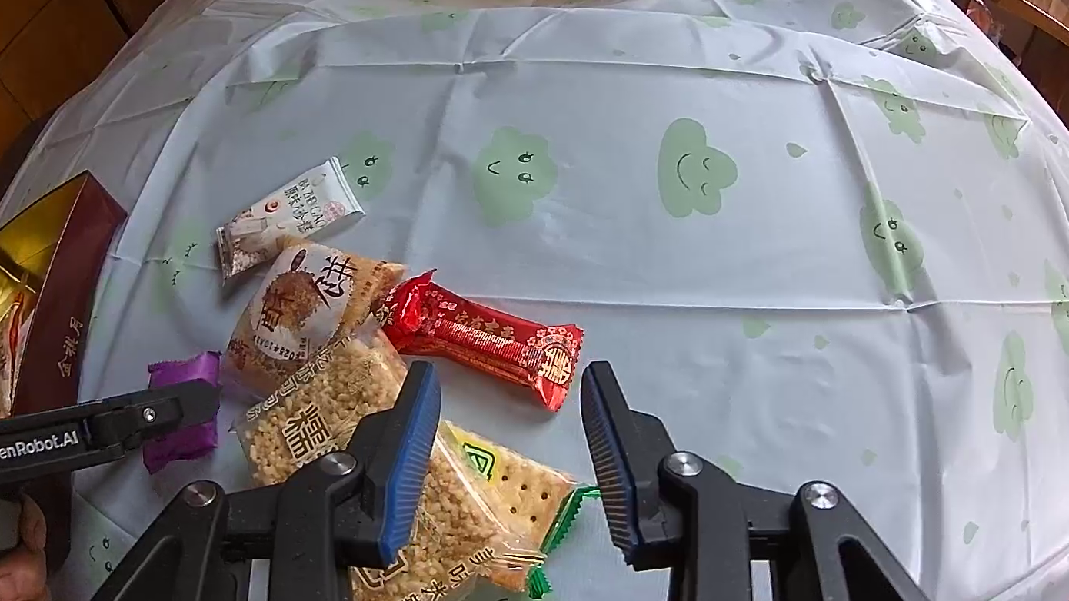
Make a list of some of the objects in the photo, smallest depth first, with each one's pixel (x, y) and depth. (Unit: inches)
green cracker packet: [540, 503], 5.8 in
red snack packet: [419, 317], 7.8 in
brown round snack packet: [314, 297], 7.9 in
white snack packet: [321, 197], 9.7 in

